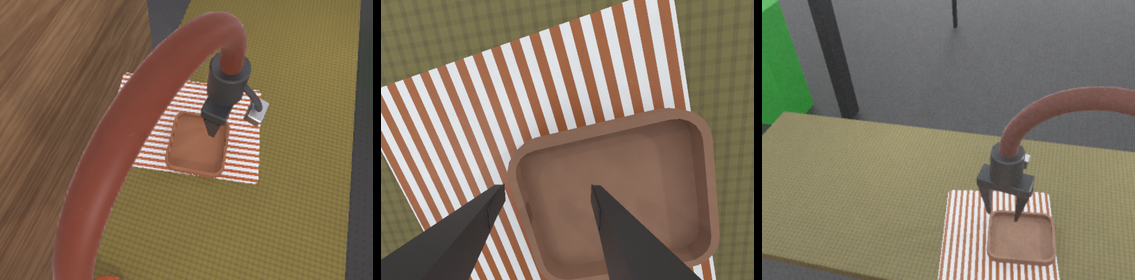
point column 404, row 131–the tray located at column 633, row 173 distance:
20 cm
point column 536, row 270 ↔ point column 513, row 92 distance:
18 cm
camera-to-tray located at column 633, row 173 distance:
16 cm
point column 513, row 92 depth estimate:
14 cm
